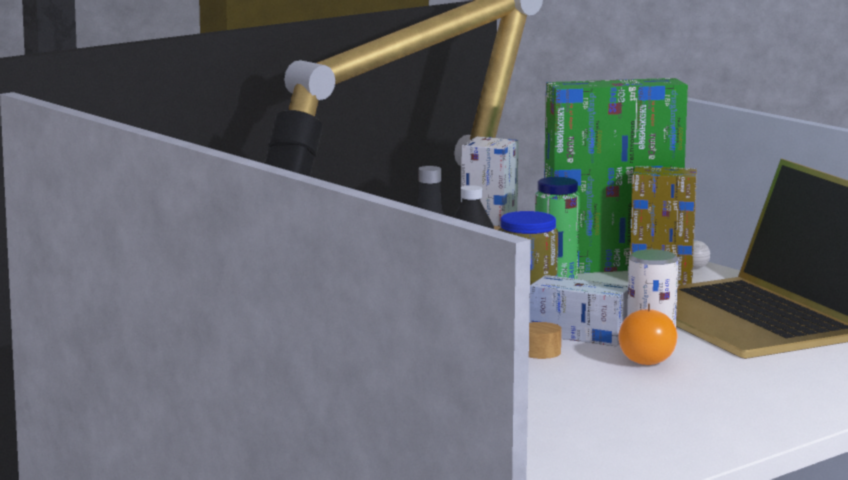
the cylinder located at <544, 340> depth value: 2.74m
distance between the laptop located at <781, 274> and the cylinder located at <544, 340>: 0.46m
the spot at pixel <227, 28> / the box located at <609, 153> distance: 1.75m
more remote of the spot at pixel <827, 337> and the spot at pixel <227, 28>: the spot at pixel <227, 28>
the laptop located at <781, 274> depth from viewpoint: 3.01m
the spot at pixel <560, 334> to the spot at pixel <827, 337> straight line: 0.37m
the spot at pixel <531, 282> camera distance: 2.96m
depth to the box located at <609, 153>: 3.11m
